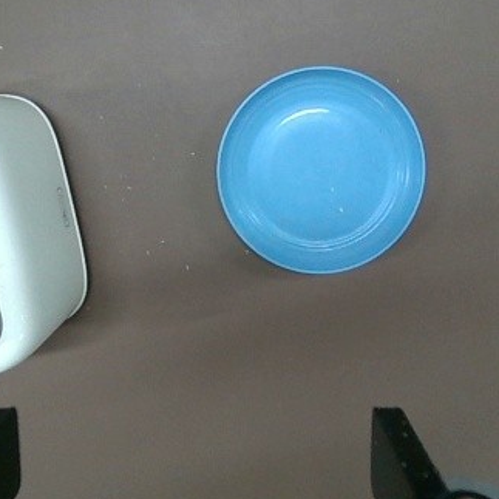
<question>Which way should the white toaster be pushed to move it toward the middle of the photo, right or left?</question>
<answer>right</answer>
<question>Between saying the white toaster is on the photo's right and saying it is on the photo's left, which is accurate, the second or the first?</question>
<answer>the second</answer>
